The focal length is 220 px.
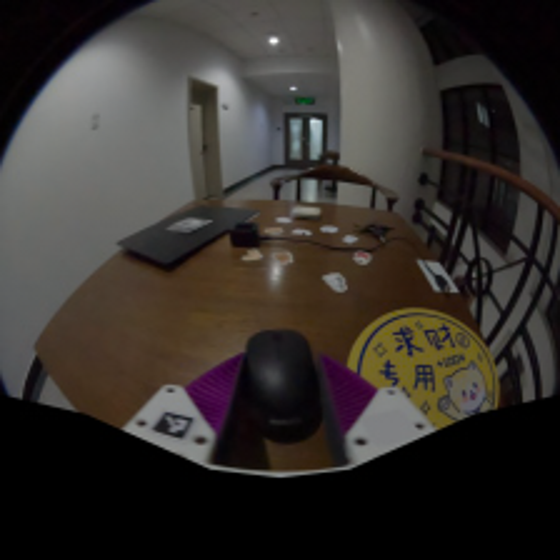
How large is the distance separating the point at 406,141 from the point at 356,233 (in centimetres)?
116.1

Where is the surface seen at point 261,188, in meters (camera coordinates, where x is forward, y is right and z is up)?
(4.142, -0.386, 1.822)

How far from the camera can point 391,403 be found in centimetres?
8.0

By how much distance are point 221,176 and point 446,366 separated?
3869 millimetres

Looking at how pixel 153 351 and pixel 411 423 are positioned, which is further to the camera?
pixel 153 351

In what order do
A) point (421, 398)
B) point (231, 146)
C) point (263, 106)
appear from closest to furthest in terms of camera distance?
point (421, 398)
point (231, 146)
point (263, 106)

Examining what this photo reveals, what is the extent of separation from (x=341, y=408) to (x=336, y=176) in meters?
1.31

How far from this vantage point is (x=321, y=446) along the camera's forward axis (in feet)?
0.43

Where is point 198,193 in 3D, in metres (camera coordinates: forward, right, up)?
(3.095, -1.285, 1.346)

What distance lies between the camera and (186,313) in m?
0.26

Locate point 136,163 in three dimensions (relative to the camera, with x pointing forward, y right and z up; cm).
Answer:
(157.7, -143.3, 114.8)

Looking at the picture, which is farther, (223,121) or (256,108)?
(256,108)

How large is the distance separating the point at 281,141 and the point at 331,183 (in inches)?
106.65

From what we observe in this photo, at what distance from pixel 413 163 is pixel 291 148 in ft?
19.06

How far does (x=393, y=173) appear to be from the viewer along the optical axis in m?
1.19

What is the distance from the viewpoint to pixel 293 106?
501.3 centimetres

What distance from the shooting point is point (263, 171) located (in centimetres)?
564.9

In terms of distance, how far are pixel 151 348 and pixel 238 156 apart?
457.7cm

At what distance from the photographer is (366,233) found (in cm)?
46.4

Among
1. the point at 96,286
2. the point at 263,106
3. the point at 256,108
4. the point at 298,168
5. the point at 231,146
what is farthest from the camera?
the point at 298,168

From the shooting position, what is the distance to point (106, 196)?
1.33 meters

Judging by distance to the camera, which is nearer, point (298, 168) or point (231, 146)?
point (231, 146)

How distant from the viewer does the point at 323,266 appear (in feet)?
1.15
